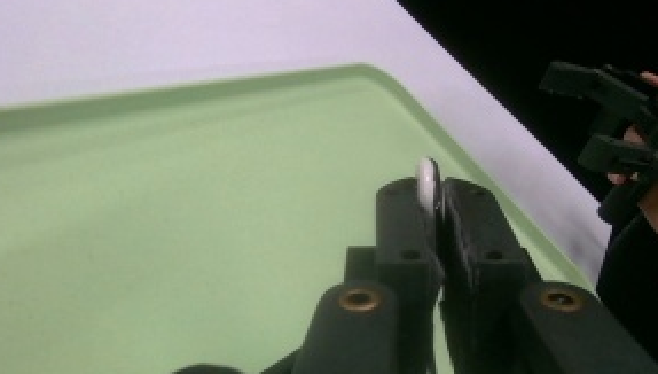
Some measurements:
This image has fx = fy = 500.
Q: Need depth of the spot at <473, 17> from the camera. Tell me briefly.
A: It's 1.172 m away.
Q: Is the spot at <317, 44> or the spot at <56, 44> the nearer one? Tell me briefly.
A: Going with the spot at <56, 44>.
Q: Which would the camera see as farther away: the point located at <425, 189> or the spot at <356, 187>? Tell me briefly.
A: That's the spot at <356, 187>.
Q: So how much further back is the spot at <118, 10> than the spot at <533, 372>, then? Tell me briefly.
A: 0.218 m, approximately.
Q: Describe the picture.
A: A black gripper holds a small whitish object with a rounded tip over a light green tray on a pale surface, with part of another black device and a hand at the right.
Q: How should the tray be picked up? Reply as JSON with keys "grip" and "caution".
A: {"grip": "Hold it by the raised rim", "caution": "Keep it level while lifting"}
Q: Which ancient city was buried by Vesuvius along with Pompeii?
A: Herculaneum
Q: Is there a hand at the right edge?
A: Yes, part of a hand can be seen there.
